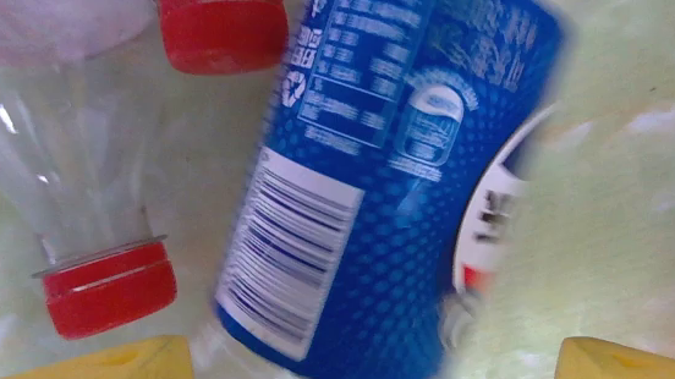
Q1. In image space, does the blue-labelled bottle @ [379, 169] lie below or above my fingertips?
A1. above

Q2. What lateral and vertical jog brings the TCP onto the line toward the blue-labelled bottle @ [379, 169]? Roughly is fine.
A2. 0.00 meters right, 0.04 meters up

